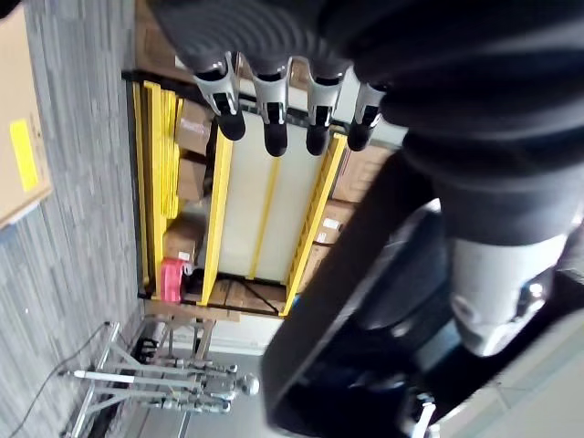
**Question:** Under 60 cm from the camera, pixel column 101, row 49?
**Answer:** no

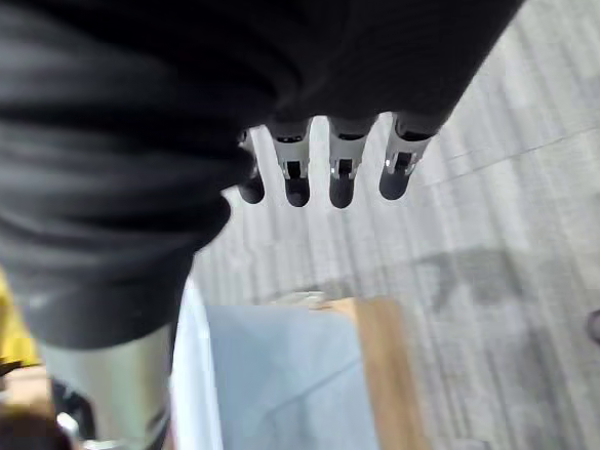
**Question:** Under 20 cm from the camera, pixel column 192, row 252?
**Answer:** yes

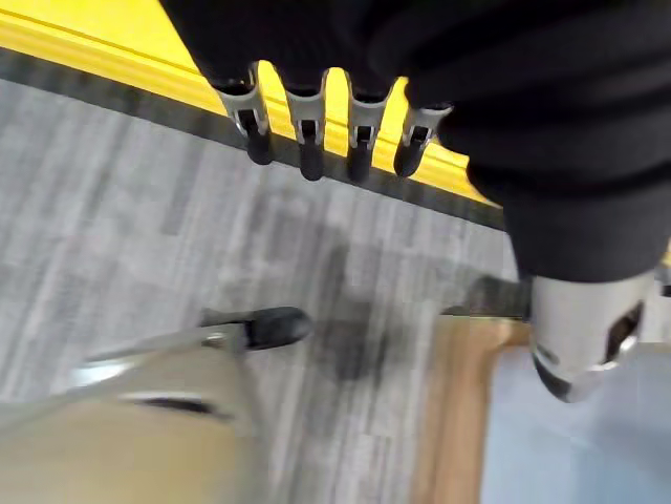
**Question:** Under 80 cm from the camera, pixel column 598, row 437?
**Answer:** yes

